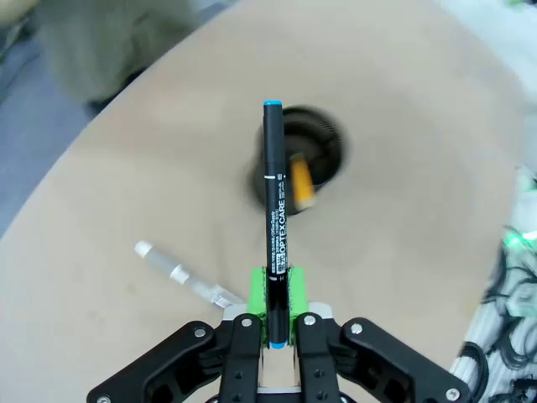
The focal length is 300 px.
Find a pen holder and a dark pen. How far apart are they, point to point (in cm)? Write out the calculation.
Pen holder: at (315, 151), depth ≈ 28.6 cm
Dark pen: at (274, 202), depth ≈ 13.5 cm
Difference in the image plane ≈ 6.6 cm
Depth difference = 28.6 - 13.5 = 15.1 cm
Distance = √(difference in the image plane² + depth difference²) = √(6.6² + 15.1²) = 16.5 cm
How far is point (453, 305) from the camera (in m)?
0.346
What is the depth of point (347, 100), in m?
0.408
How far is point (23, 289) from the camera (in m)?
0.278
